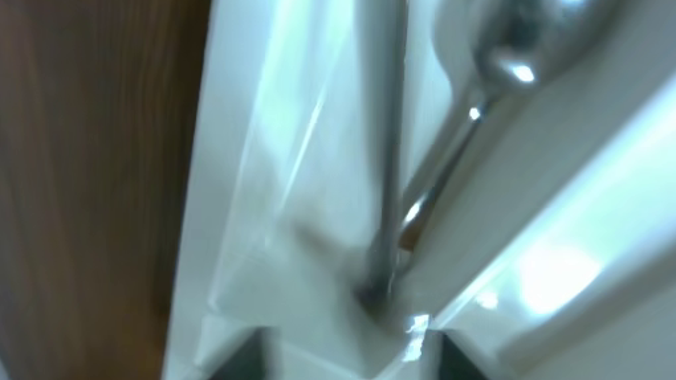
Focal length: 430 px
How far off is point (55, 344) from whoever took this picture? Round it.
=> about 0.50 m
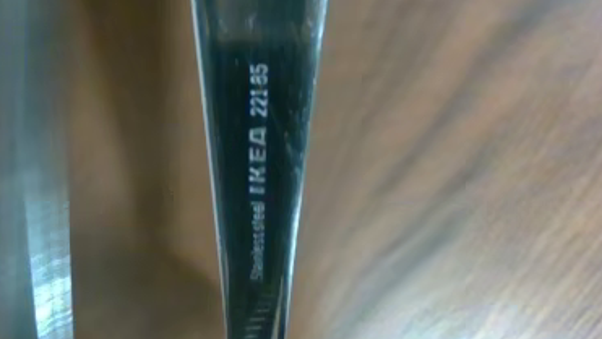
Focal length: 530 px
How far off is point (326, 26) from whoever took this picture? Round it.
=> about 0.09 m
